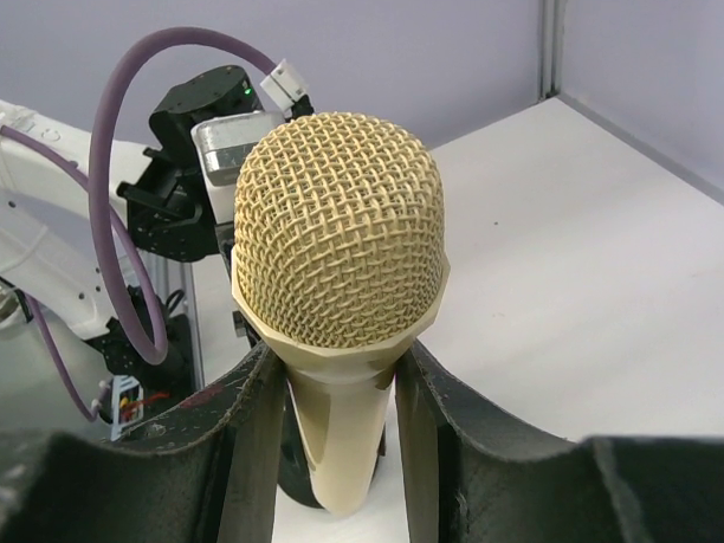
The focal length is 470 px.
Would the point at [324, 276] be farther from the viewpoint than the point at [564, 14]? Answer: no
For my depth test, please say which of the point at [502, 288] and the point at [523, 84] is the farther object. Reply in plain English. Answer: The farther one is the point at [523, 84].
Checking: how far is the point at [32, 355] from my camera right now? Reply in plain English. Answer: The point at [32, 355] sits about 72.5 centimetres away.
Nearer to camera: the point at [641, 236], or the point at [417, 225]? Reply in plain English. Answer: Closer: the point at [417, 225]
